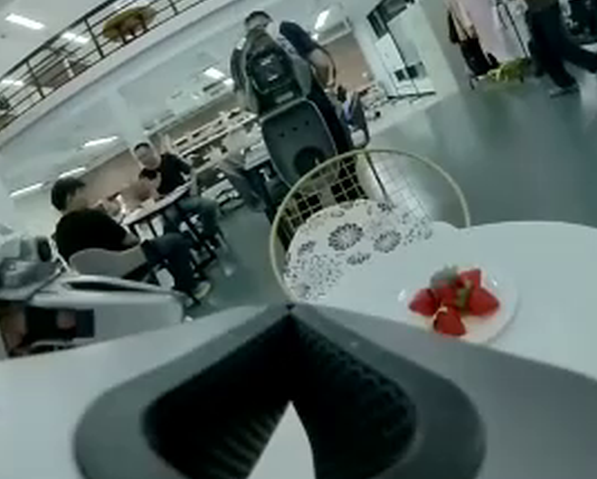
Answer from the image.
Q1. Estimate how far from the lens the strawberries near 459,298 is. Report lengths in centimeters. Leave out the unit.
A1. 37.0

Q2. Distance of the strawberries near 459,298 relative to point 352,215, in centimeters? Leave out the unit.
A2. 66.5

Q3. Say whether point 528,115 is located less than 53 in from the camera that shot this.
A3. No

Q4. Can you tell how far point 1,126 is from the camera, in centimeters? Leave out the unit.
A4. 443.3

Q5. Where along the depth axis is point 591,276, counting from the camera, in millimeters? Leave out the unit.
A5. 309

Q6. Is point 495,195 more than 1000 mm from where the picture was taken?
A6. Yes

